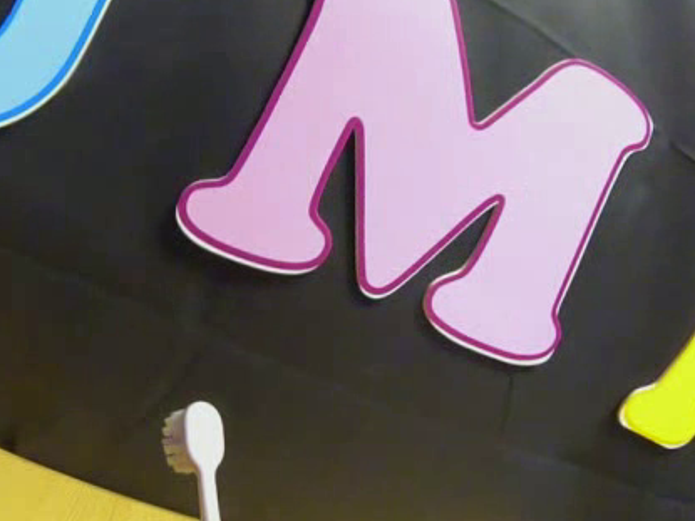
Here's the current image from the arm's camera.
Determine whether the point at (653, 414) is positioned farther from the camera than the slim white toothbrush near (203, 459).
Yes.
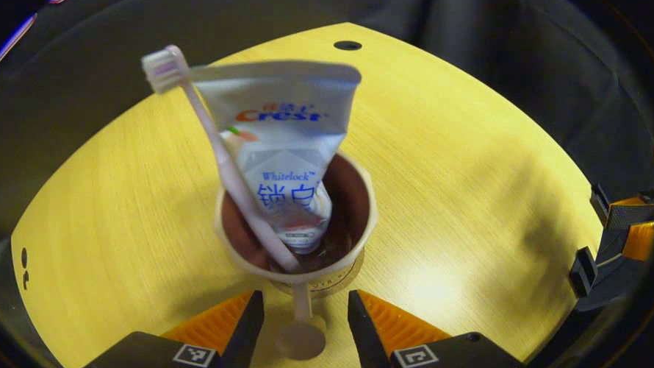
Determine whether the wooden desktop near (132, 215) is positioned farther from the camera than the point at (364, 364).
Yes.
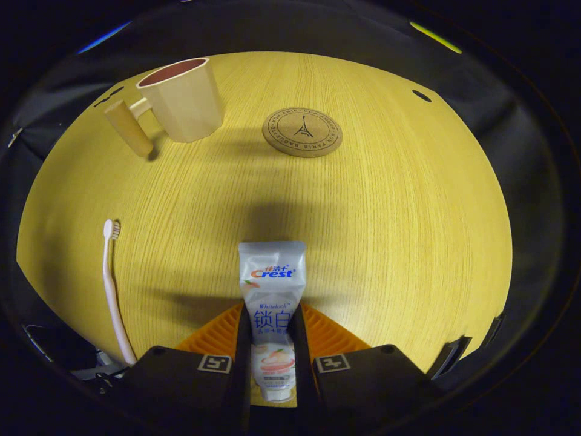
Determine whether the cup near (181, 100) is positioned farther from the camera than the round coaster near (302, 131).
No.
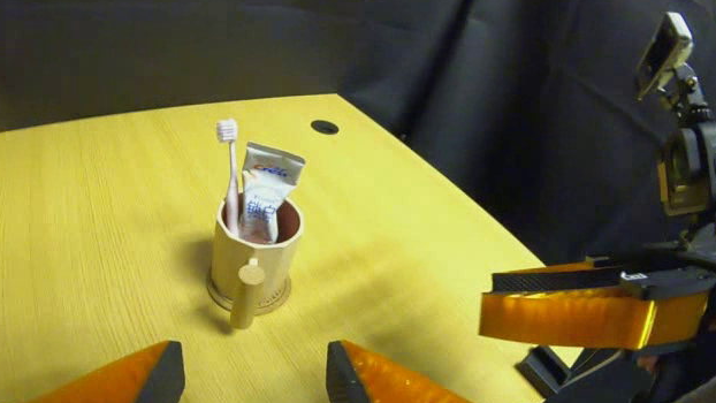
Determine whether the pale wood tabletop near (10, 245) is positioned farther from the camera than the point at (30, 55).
No.
